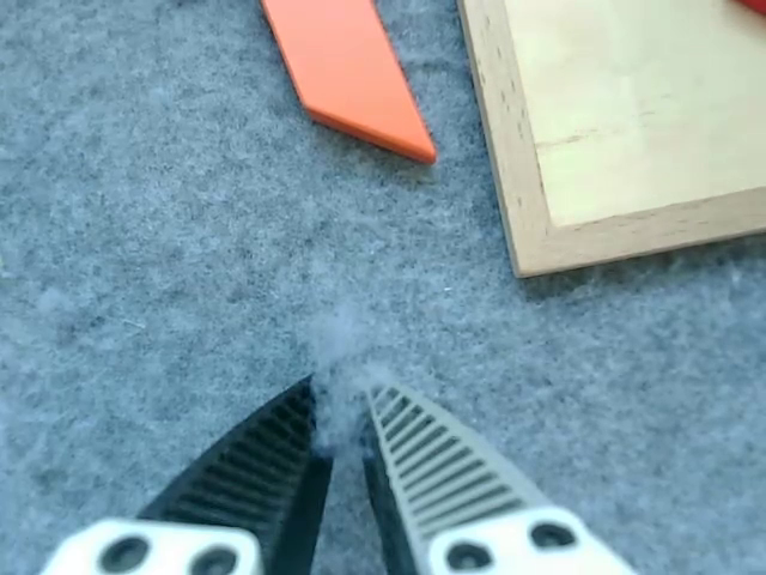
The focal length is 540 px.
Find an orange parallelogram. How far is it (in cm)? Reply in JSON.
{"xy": [347, 66], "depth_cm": 12.8}
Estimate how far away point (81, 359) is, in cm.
14.0
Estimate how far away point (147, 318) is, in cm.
13.9
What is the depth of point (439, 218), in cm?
13.2
